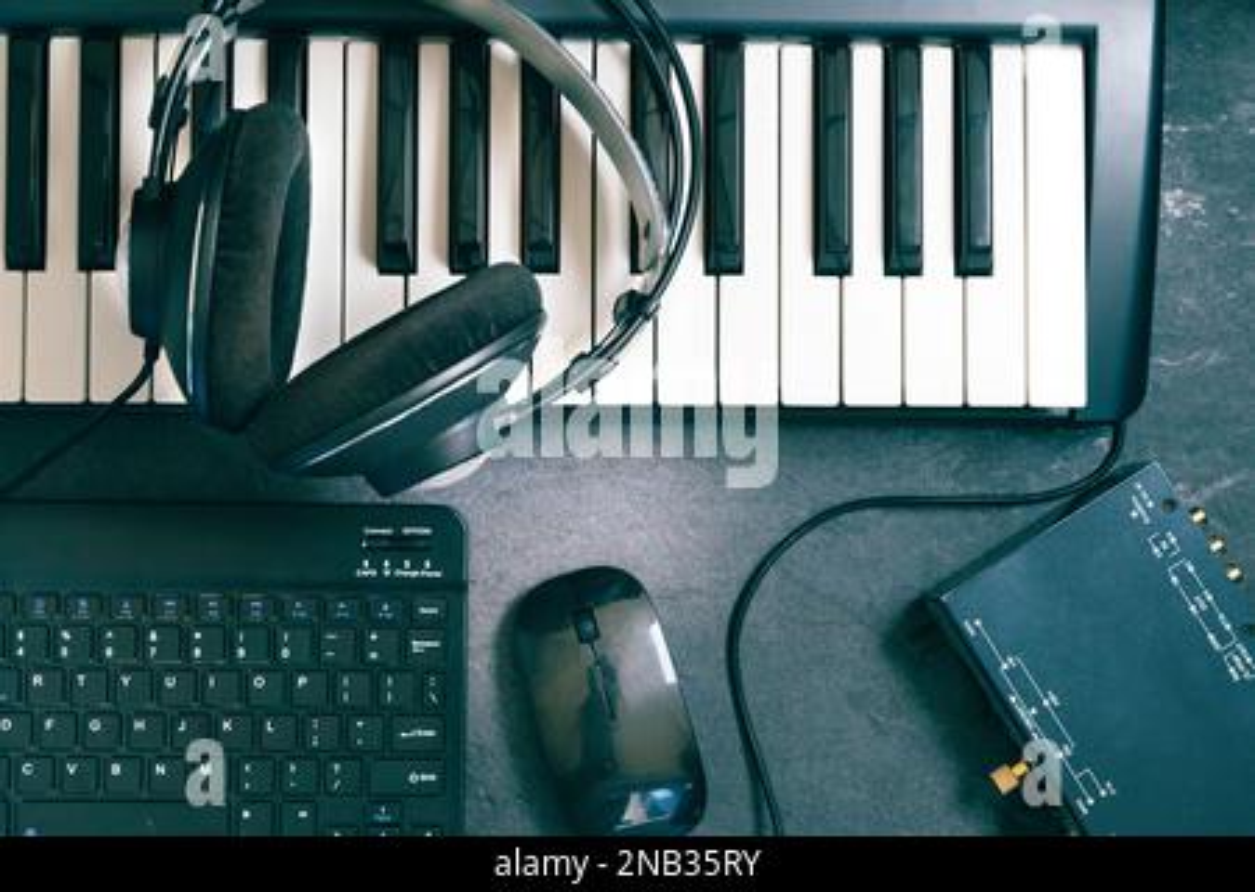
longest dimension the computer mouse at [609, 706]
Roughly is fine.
~103 mm
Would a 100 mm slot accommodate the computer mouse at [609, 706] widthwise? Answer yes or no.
Yes
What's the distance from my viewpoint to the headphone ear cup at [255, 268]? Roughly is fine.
~818 mm
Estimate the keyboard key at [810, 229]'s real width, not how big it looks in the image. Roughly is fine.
~24 mm
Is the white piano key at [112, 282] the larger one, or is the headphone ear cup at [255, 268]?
The white piano key
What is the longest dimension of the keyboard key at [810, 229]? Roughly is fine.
~136 mm
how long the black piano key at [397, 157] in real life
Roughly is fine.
~88 mm
